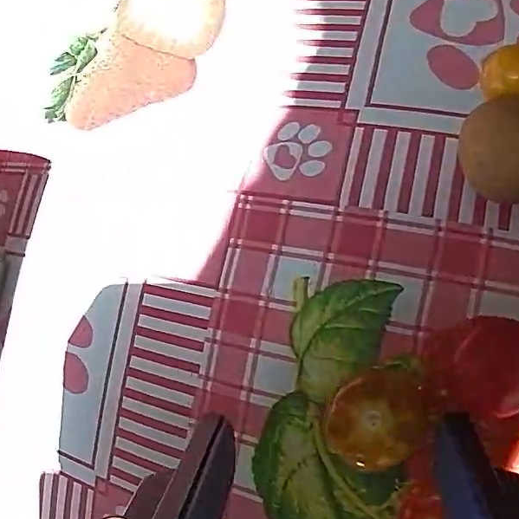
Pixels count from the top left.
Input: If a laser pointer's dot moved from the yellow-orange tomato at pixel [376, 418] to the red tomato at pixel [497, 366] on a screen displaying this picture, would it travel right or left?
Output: right
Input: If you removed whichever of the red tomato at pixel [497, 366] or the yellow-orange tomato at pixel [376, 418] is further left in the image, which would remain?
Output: the red tomato
